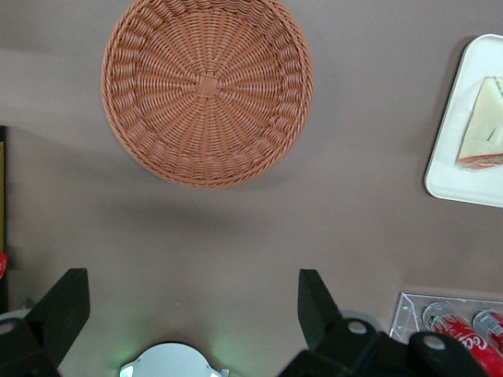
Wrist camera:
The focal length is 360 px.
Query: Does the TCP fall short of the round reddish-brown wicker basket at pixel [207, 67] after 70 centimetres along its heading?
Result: no
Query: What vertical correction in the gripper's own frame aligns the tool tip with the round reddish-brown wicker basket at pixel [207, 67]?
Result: 12.6 centimetres up
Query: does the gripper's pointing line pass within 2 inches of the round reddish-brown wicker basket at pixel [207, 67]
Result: no
